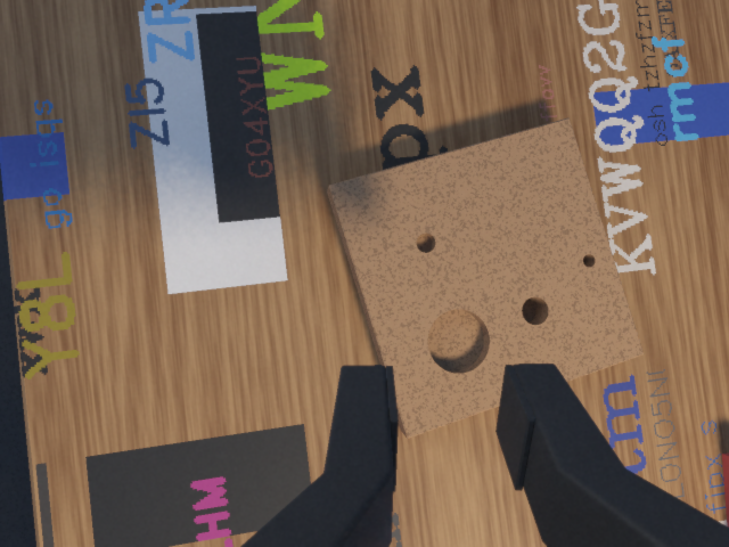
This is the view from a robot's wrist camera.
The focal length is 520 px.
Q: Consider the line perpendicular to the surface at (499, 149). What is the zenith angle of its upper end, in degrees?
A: Approximately 0°.
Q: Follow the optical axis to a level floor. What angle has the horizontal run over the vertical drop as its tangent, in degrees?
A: Approximately 8°.
